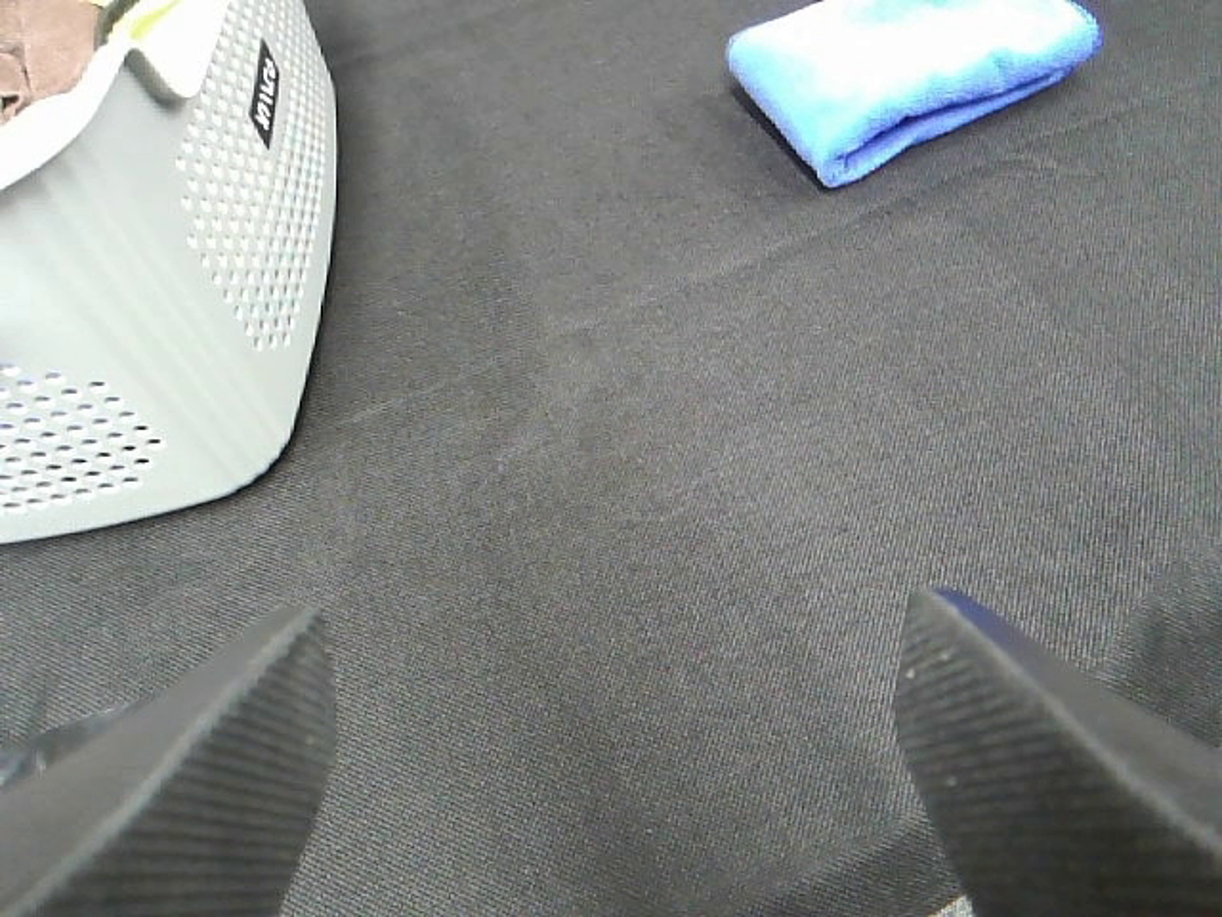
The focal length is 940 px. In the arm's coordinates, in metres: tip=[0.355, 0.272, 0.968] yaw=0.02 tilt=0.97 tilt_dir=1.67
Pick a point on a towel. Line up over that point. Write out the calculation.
Towel: at (860, 81)
Going straight down, the gripper lands at: (665, 911)
Offset right in the picture ≈ 0.111 m
Offset up in the picture ≈ 0.373 m
Picture right, in the arm's axes = (cos(yaw), sin(yaw)) = (cos(0.02), sin(0.02)) = (1.000, 0.020)
Picture up, in the arm's axes = (-sin(yaw), cos(yaw)) = (-0.020, 1.000)
Move = offset right × picture right + offset up × picture up = 0.111 × (1.000, 0.020) + 0.373 × (-0.020, 1.000) = (0.104, 0.375) m
New position = tip + move = (0.355, 0.272) + (0.104, 0.375) = (0.459, 0.647) m
Length of the move = √(0.104² + 0.375²) = 0.389 m
Already lined up (within 0.02 m)? 0.389 ≥ 0.02, so no
